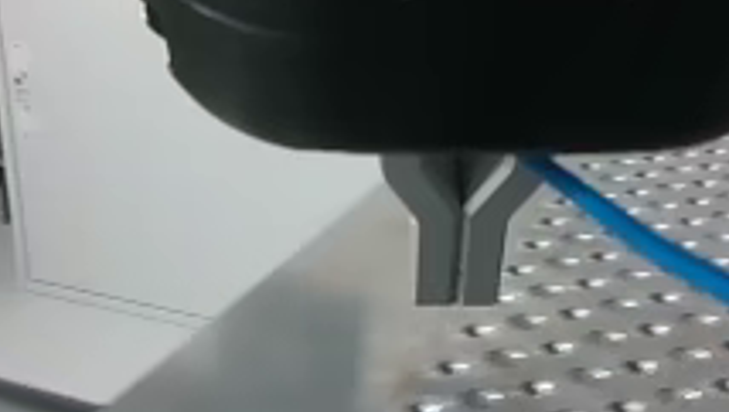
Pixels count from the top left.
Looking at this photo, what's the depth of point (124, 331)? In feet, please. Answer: 5.4
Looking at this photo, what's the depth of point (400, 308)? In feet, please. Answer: 0.9
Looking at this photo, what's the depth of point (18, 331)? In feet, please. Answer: 5.4
